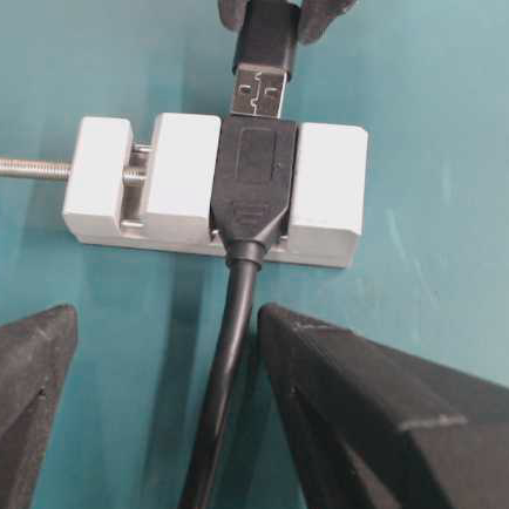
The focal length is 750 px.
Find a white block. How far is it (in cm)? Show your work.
Location: (92, 210)
Opposite edges: (89, 235), (105, 119)
Span in the image = √((105 − 89)² + (235 − 119)²) = 117 px
True span ≈ 2.7 cm
Depth = focal length × true span ÷ span in the image = 750 × 2.7 ÷ 117 = 17.3 cm
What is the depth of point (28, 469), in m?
0.140
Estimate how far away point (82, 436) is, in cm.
16.2
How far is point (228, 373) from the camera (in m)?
0.143
